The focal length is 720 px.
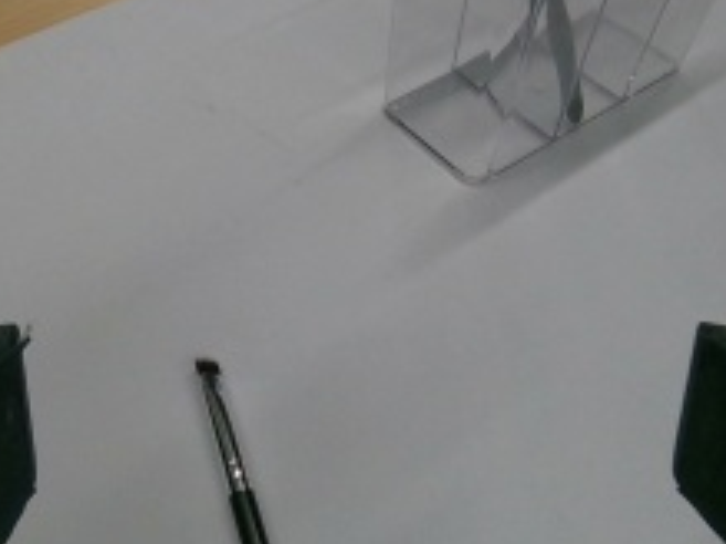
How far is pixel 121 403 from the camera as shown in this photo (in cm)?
22.1

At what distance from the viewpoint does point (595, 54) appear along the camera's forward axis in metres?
0.27

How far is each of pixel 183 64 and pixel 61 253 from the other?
116 mm

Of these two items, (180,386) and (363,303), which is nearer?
(180,386)

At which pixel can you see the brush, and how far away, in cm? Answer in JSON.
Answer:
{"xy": [246, 519], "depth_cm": 19.8}

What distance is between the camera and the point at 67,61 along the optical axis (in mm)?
323

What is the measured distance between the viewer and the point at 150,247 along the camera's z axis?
0.26 meters

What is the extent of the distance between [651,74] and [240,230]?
0.19 meters

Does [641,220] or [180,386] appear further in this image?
[641,220]

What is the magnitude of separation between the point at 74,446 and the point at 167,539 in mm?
43

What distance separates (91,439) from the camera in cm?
21.2

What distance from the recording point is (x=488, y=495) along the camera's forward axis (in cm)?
21.1

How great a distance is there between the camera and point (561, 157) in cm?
30.0

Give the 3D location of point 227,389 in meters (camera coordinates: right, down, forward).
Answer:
(-0.044, 0.038, 0.227)

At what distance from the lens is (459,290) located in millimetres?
257

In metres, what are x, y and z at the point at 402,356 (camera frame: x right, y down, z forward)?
(0.012, 0.028, 0.239)
